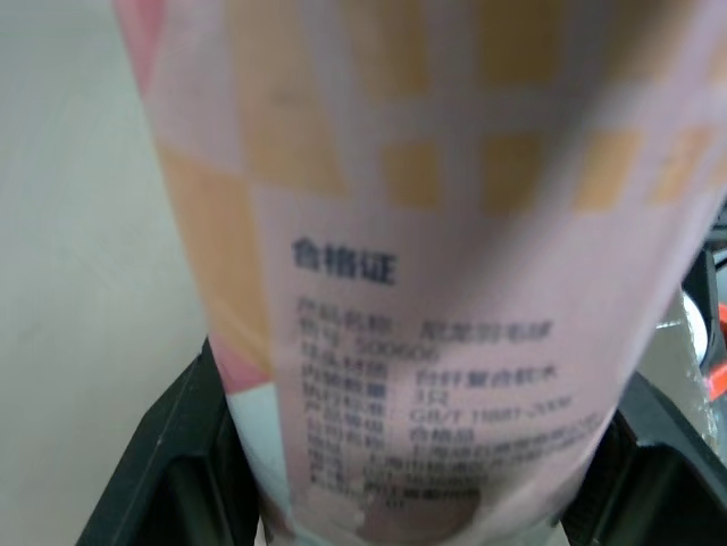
Is the spot at pixel (575, 514) nearer than 100 millimetres to the camera or not?
Yes.
distance from camera to the spot at pixel (109, 487) (millimeters)?
56
Compare the depth of the spot at pixel (253, 477) and the spot at pixel (395, 217); which is closer to the camera?
spot at pixel (395, 217)
Estimate how far from the lens the spot at pixel (638, 59) is. I need it in millimeters.
37
Report the depth value at the spot at pixel (392, 116). I need it in millimeters.
39
Distance, the spot at pixel (575, 514) to the spot at pixel (256, 236) (millimeters)?
63
Not the pixel distance, the real one: how far is the spot at pixel (395, 217) from the spot at pixel (392, 116) (millimeters)?
9
Is the camera more than 70 millimetres away from the spot at pixel (256, 236)?
No.
